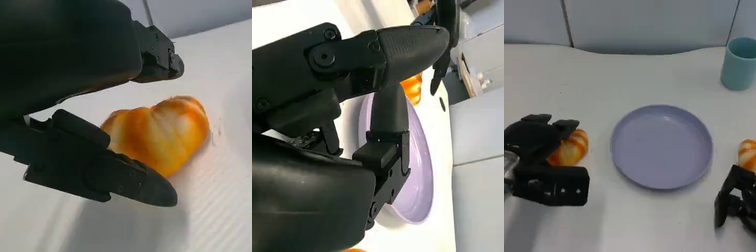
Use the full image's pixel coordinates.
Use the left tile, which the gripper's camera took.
Question: Check which of the spot at (169, 21) and the spot at (181, 199) is farther from the camera. Tell me briefly.
Answer: I think the spot at (169, 21).

Question: Please give distance of the spot at (247, 147) from the spot at (169, 21). Tell me briefly.
Answer: I'd say 37.4 cm.

Question: What depth does the camera see the spot at (47, 235) at? Tell me briefly.
Answer: The camera is 18.4 cm from the spot at (47, 235).

Question: What's the z-distance of the spot at (177, 128) from the camera? Tell me briefly.
Answer: That's 16.4 cm.

Question: How far away from the viewer does the spot at (106, 207) sit? Tell me briefly.
Answer: I'd say 18.2 cm.

Question: What's the camera depth reading for the spot at (181, 199)? Tell me briefly.
Answer: The spot at (181, 199) sits about 16.0 cm away.

Question: Kindly provide the distance between the spot at (106, 207) and the spot at (47, 235). Tell me briefly.
Answer: I'd say 5.6 cm.

